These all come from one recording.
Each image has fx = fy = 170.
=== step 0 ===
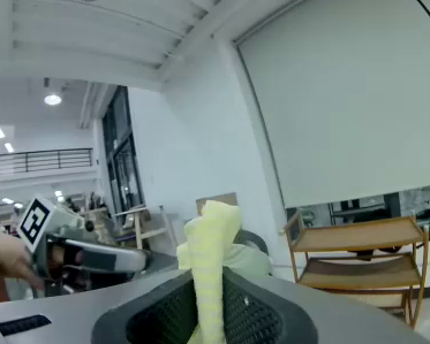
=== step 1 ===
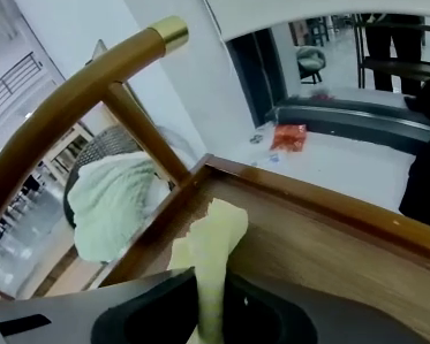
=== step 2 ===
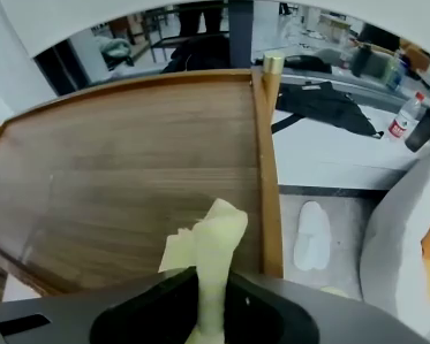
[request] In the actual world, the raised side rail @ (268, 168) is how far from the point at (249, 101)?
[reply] 0.3 feet
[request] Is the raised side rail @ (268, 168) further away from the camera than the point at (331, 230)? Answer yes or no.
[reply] no
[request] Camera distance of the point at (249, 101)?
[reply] 0.7 feet
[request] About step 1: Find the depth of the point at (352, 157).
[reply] 1.4 feet
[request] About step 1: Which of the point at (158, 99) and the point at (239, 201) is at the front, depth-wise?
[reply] the point at (239, 201)
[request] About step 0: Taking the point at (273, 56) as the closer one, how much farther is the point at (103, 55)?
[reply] 0.9 feet
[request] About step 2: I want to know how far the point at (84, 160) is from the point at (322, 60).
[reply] 3.7 feet
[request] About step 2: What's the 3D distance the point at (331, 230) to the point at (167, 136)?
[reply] 2.8 feet
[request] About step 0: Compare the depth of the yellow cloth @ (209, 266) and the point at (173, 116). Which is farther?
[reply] the point at (173, 116)
